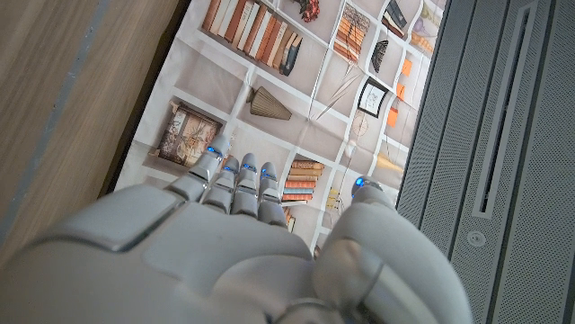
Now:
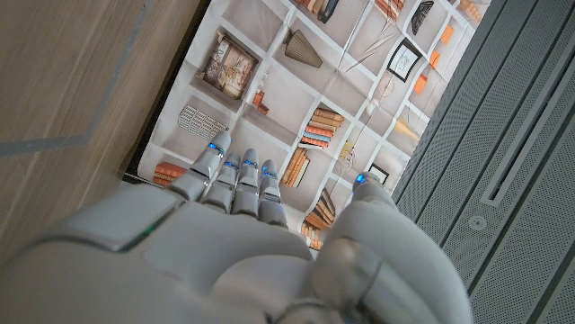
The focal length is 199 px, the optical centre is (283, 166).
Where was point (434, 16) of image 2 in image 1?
[391, 53]
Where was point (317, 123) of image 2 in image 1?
[297, 176]
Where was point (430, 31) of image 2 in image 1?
[391, 67]
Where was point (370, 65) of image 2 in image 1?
[341, 107]
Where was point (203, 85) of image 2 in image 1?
[159, 162]
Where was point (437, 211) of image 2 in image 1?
[432, 232]
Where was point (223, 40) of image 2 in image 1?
[178, 110]
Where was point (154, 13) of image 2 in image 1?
[77, 107]
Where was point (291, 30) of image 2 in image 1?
[253, 88]
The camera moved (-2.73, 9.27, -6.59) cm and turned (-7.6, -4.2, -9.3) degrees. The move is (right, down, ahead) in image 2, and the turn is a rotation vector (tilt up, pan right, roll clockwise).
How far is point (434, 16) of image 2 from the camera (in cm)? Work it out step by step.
Match in image 1: (391, 53)
Lens distortion: small, but non-square pixels can throw off triangulation
Depth ≈ 70.4 cm
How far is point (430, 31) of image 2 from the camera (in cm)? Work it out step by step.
Match in image 1: (391, 67)
Lens distortion: small, but non-square pixels can throw off triangulation
Depth ≈ 71.4 cm
